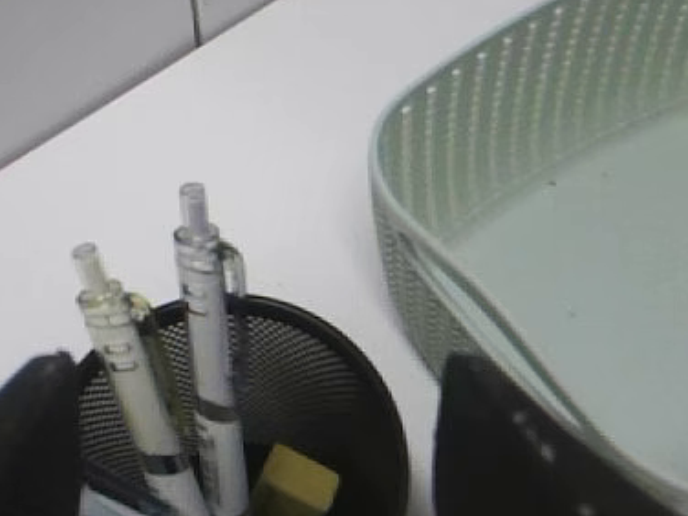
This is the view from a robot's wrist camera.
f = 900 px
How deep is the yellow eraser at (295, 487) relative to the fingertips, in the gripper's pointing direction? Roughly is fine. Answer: Looking down the gripper's axis, the fingertips are behind the yellow eraser at (295, 487) by 0.08 m.
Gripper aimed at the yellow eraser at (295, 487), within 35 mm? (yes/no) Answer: No
